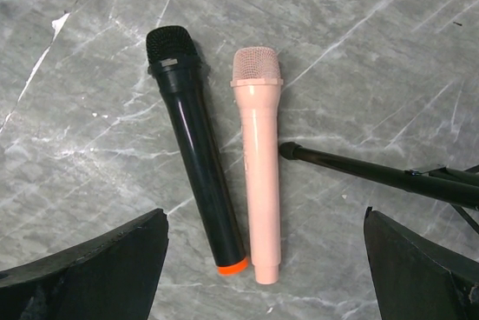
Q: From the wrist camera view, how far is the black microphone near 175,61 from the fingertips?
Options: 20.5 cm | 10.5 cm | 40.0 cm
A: 20.5 cm
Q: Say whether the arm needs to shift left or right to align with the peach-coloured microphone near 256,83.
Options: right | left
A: left
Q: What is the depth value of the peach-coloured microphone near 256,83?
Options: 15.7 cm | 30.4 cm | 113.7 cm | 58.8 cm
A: 30.4 cm
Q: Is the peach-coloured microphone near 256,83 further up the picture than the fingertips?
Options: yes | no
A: yes
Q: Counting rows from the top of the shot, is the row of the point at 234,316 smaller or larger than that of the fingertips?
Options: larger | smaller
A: larger
